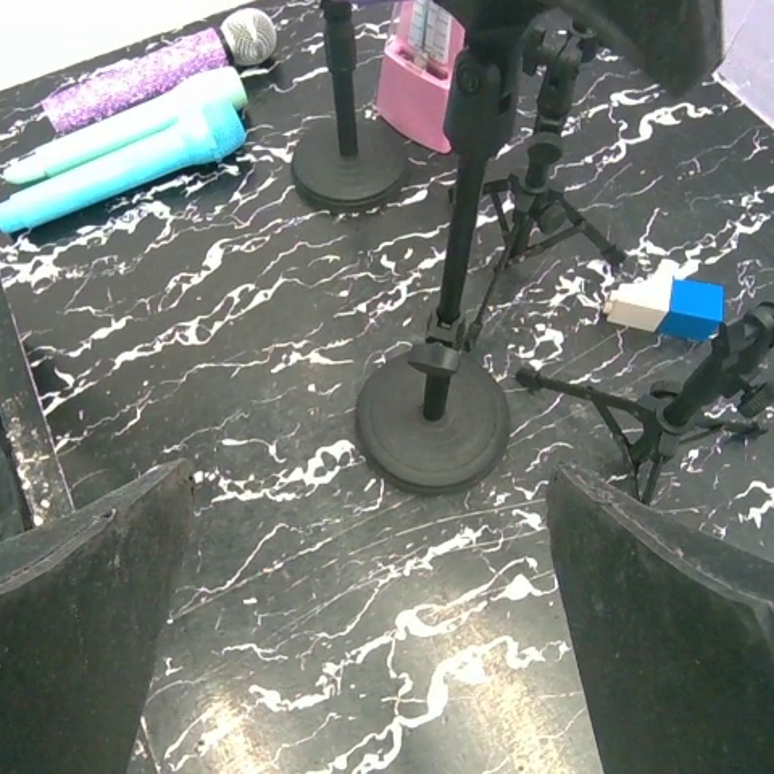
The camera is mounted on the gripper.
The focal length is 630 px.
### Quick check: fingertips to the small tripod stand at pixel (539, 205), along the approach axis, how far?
0.31 m

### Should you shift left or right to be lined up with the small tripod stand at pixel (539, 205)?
right

